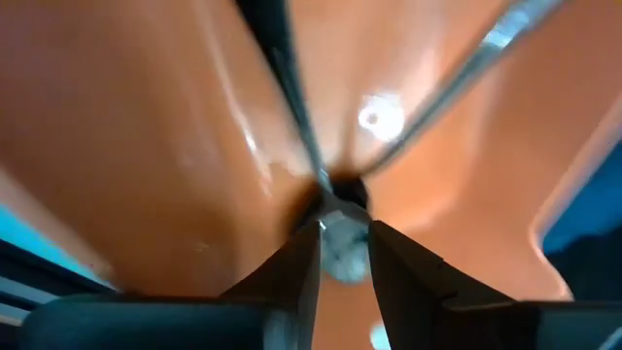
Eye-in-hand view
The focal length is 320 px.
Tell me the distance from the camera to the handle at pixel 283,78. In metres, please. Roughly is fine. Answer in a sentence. It's roughly 0.12m from the lens.
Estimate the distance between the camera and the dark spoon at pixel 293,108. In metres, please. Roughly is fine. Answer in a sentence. Its depth is about 0.13m.
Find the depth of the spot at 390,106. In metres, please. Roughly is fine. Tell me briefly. About 0.15m.
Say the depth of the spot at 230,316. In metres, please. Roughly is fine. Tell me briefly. Close to 0.03m.
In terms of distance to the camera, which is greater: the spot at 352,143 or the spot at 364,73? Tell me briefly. Probably the spot at 352,143.
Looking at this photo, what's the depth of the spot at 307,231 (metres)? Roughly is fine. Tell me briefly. 0.09m, roughly.
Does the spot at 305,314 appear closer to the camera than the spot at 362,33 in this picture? Yes
